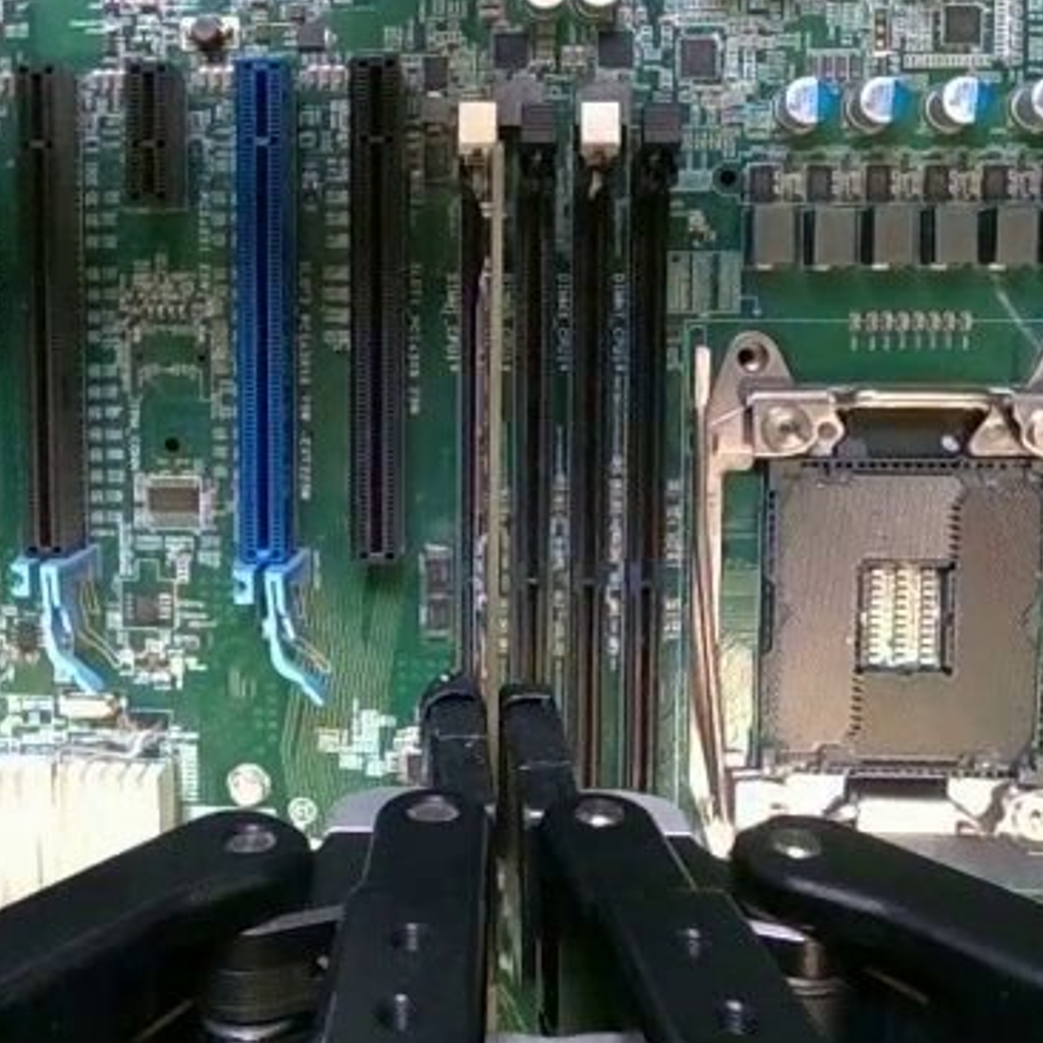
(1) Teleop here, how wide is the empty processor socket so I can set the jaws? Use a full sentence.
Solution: From the image, the width of the empty processor socket is estimated at 48mm.
